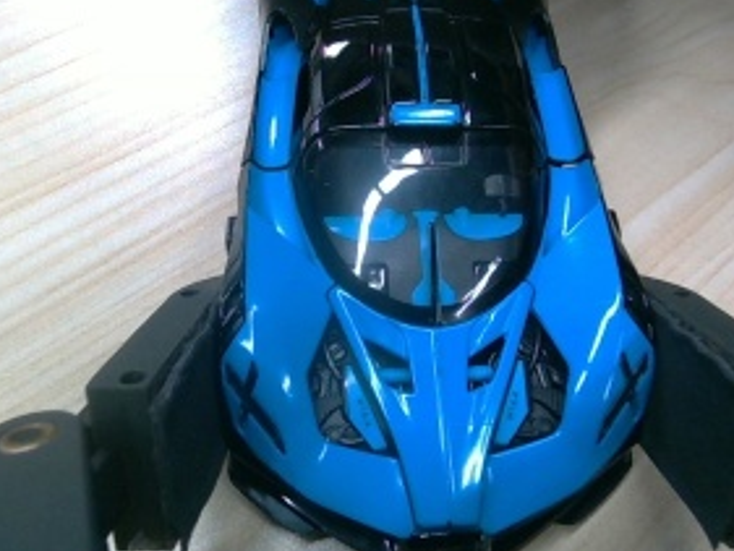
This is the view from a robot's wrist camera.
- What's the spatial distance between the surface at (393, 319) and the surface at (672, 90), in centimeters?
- Roughly 11.8 cm.
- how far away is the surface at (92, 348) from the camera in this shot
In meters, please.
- About 0.112 m.
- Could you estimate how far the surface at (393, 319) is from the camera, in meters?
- It's about 0.076 m away.
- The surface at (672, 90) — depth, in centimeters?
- The camera is 14.7 cm from the surface at (672, 90).
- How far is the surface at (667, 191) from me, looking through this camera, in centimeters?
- Roughly 13.0 cm from the viewpoint.
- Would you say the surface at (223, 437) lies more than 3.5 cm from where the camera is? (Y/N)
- Y
